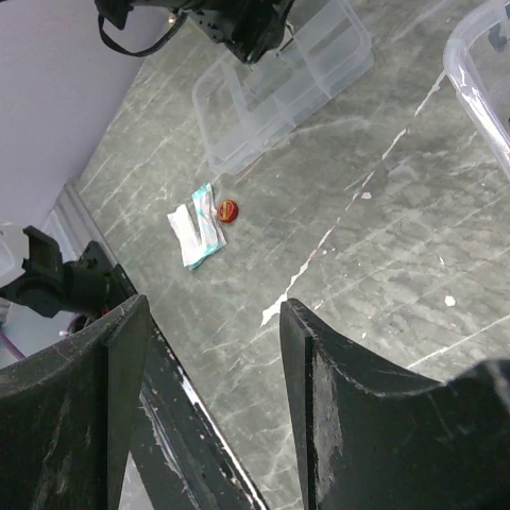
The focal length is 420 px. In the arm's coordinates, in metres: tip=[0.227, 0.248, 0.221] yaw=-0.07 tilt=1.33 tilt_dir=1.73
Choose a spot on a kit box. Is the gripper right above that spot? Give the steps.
Kit box: pixel (465, 77)
Where the gripper would land: (425, 353)
Error right in the image ≈ 0.078 m
Error up in the image ≈ 0.114 m
Image right, in the arm's axes = (cos(yaw), sin(yaw)) = (cos(-0.07), sin(-0.07)) = (0.998, -0.070)
Image up, in the arm's axes = (-sin(yaw), cos(yaw)) = (0.070, 0.998)
Move = error right · image right + error up · image up = 0.078 · (0.998, -0.070) + 0.114 · (0.070, 0.998) = (0.086, 0.108) m
New position = tip + move = (0.227, 0.248) + (0.086, 0.108) = (0.313, 0.356) m
Length of the move = √(0.086² + 0.108²) = 0.138 m
Lined up (within 0.02 m)? 0.138 ≥ 0.02, so no
